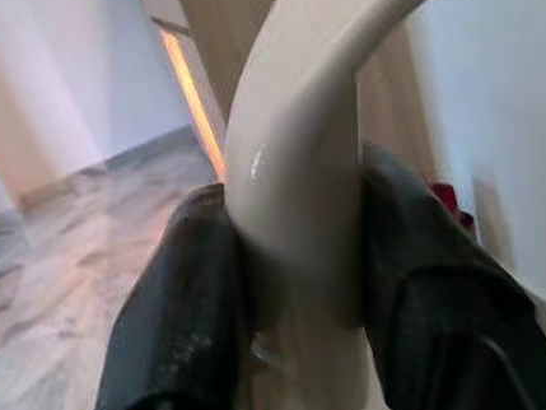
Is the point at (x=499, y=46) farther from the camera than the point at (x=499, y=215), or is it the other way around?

point at (x=499, y=215)

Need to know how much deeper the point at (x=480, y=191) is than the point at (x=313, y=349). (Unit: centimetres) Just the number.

100.5

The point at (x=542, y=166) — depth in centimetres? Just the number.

89.8

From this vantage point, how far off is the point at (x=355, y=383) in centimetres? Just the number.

9.5

